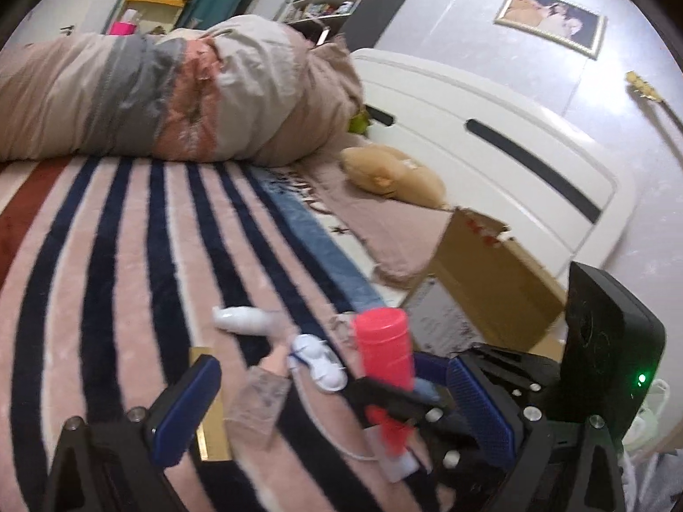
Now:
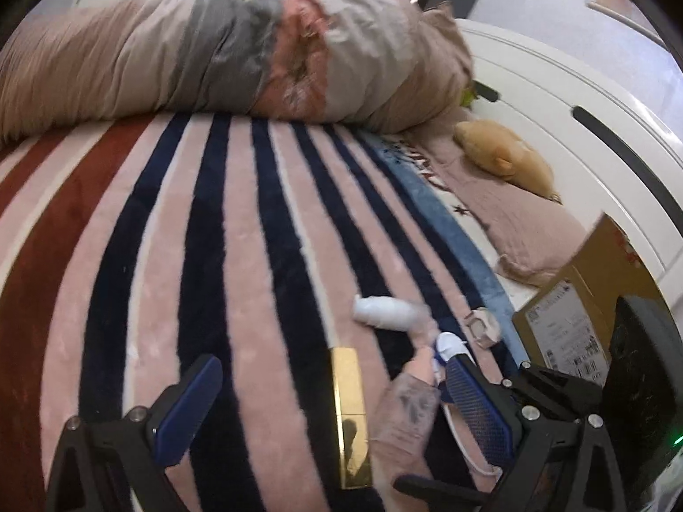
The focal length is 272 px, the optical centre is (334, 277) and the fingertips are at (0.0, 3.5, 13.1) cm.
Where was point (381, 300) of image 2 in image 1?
[238, 310]
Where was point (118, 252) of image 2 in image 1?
[38, 280]
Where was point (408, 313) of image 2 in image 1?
[262, 319]
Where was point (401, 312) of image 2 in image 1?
[255, 319]
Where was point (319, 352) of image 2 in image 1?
[183, 354]
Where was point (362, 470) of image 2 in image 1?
[219, 445]
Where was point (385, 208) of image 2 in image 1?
[259, 235]
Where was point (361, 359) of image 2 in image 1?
[222, 359]
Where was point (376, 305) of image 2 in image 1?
[233, 314]
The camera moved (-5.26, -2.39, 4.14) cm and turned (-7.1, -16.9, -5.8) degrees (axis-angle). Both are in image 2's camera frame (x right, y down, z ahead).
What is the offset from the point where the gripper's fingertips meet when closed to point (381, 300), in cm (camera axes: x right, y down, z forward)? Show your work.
Match in image 1: (238, 310)
Lens distortion: too large to triangulate
Depth by eye ≈ 20.4 cm
Right of the camera = (x - centre x) * depth / focal length = (381 - 334) * 20.4 / 272 = 3.5 cm
Down from the camera = (y - centre y) * depth / focal length = (300 - 277) * 20.4 / 272 = 1.7 cm
Offset = (right, down, depth) - fingertips = (3.5, 1.7, 20.4) - (0.0, 3.5, 13.1) = (3.5, -1.8, 7.3) cm
Between the fingers? no
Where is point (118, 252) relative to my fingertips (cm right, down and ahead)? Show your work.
Match in image 1: (38, 280)
Lens distortion: too large to triangulate
Depth by eye ≈ 16.1 cm
Right of the camera ≈ -16.9 cm
Down from the camera ≈ -2.0 cm
Offset = (right, down, depth) - fingertips = (-16.9, -2.0, 16.1) - (0.0, 3.5, 13.1) = (-16.9, -5.5, 3.0) cm
Between the fingers? no
